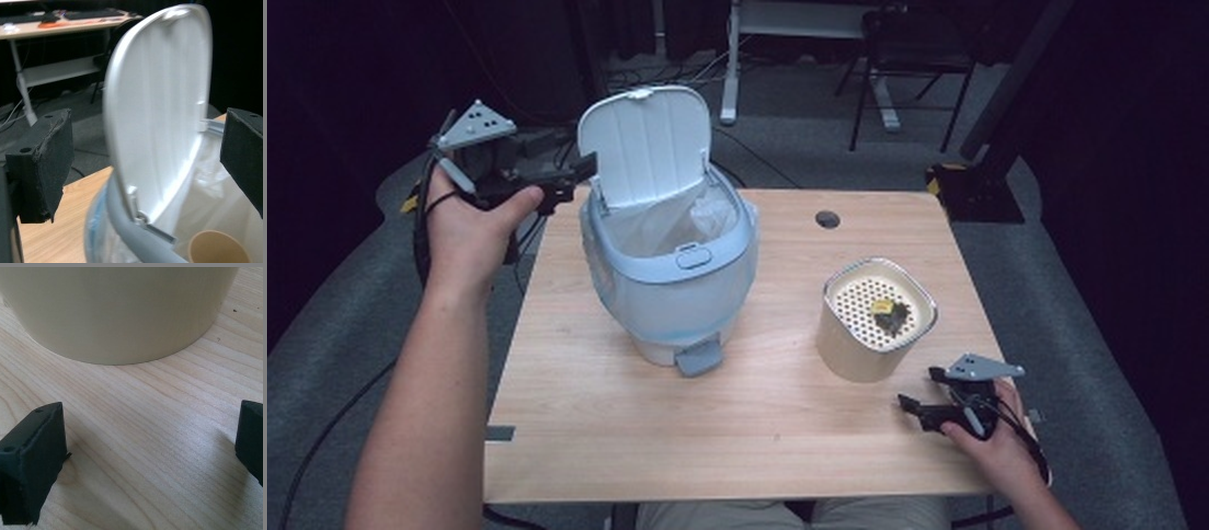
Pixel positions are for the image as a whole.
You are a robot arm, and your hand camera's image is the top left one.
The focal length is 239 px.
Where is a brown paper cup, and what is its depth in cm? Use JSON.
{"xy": [217, 249], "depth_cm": 30.4}
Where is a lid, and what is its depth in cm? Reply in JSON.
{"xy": [157, 109], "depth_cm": 17.6}
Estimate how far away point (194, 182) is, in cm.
27.8
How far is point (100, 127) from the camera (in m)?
1.898
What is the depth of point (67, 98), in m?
2.275
